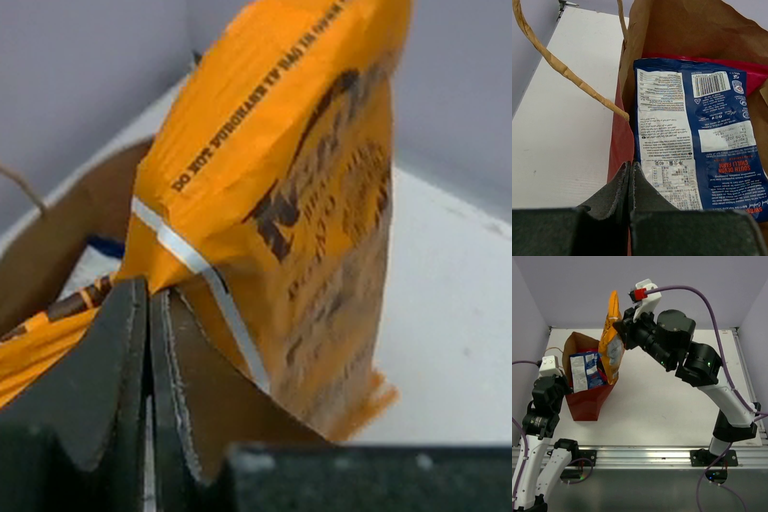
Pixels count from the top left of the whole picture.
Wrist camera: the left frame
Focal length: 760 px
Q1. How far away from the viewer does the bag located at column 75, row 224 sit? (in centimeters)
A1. 55.4 cm

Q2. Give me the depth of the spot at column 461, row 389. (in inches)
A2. 28.5 in

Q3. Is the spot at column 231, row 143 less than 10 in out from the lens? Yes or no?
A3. Yes

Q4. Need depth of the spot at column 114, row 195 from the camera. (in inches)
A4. 22.6 in

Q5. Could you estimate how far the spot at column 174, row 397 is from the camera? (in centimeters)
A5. 8.8 cm

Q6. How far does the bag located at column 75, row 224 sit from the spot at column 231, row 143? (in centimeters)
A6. 43.2 cm

